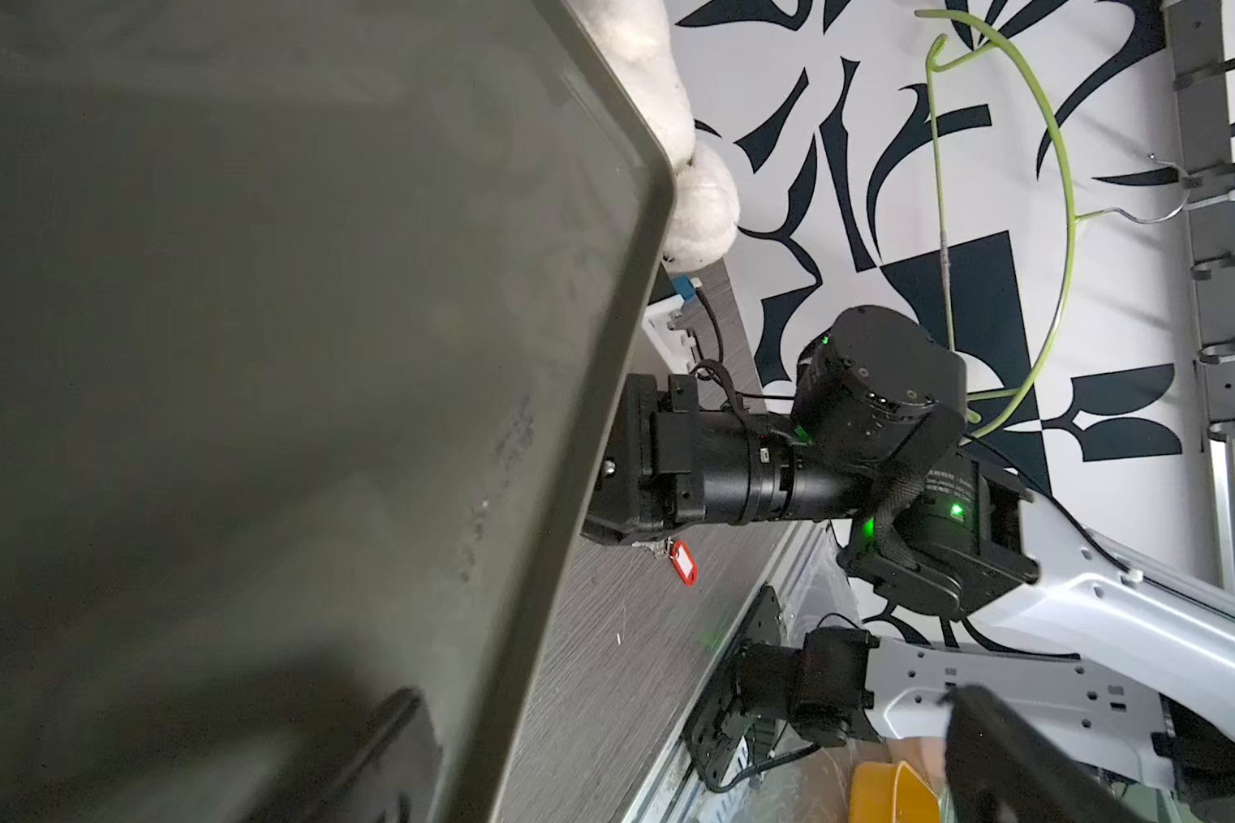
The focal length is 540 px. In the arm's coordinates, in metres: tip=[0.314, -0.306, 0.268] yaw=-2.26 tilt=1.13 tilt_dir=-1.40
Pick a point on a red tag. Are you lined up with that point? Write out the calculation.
Red tag: at (684, 561)
Spot straight below the gripper: (536, 695)
Gap right in the image ≈ 0.348 m
Gap up in the image ≈ 0.042 m
Image right, in the arm's axes = (cos(yaw), sin(yaw)) = (cos(-2.26), sin(-2.26)) = (-0.636, -0.772)
Image up, in the arm's axes = (-sin(yaw), cos(yaw)) = (0.772, -0.636)
Move = gap right × image right + gap up × image up = 0.348 × (-0.636, -0.772) + 0.042 × (0.772, -0.636) = (-0.189, -0.295) m
Target = tip + move = (0.314, -0.306) + (-0.189, -0.295) = (0.125, -0.601) m
Length of the move = √((-0.189)² + (-0.295)²) = 0.350 m
Lined up (within 0.02 m)? 0.350 ≥ 0.02, so no
